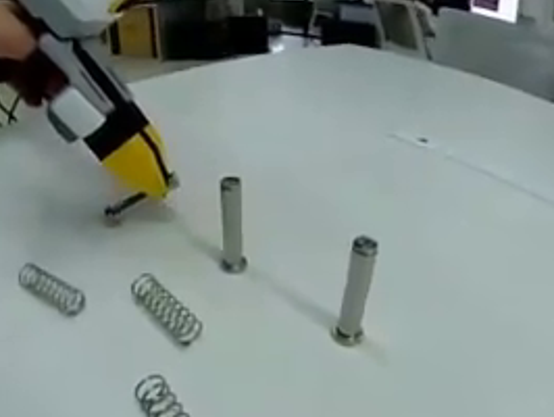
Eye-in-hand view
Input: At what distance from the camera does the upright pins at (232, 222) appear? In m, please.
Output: 0.250 metres.
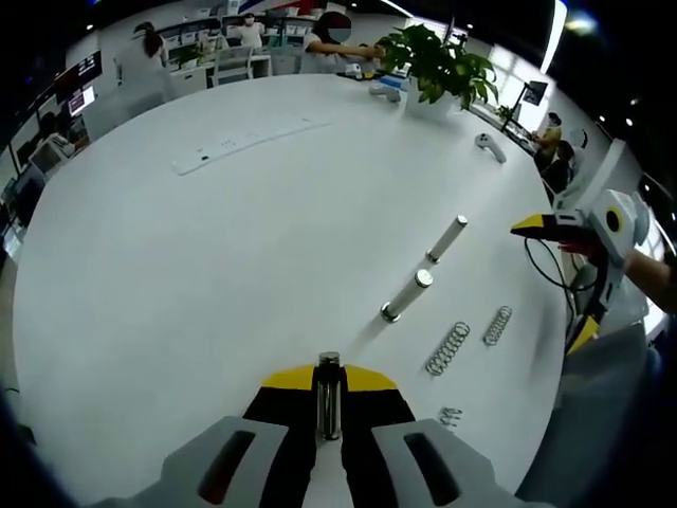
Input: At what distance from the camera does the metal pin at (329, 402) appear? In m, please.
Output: 0.104 metres.
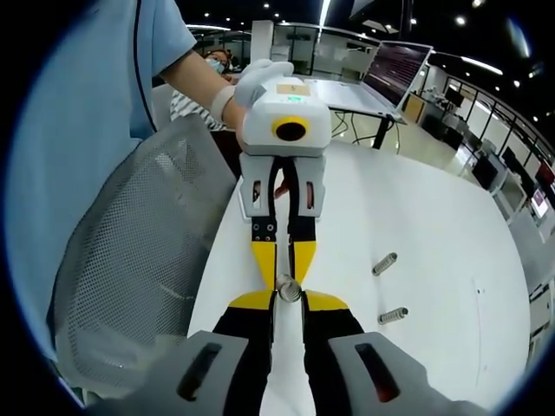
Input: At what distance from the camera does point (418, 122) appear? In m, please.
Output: 3.229 metres.
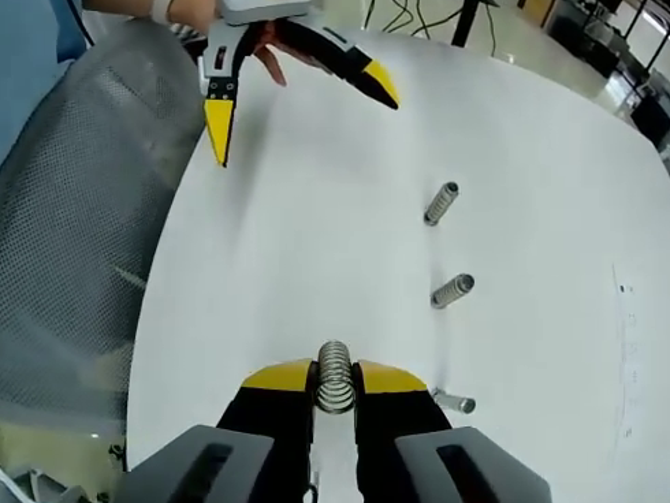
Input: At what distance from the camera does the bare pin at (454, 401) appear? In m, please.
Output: 0.170 metres.
